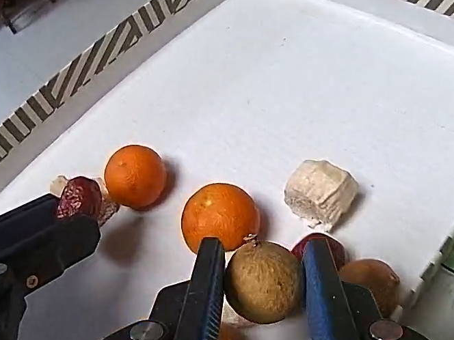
If the small orange fruit at 136,176 were pushed directly away from the centre of the photo, which way would it move in the image, right or left? Answer: left
In standard image coordinates, where y grows downward, which of the small orange fruit at 136,176 or the round brown fruit at 265,274 has the smaller y value? Answer: the small orange fruit
Does moving the small orange fruit at 136,176 to the image centre require decreasing its x-coordinate? Answer: no
Suppose a leash fixed at the camera lets a toy go as far as the small orange fruit at 136,176 at most. Could the toy get to the round brown fruit at 265,274? Answer: yes
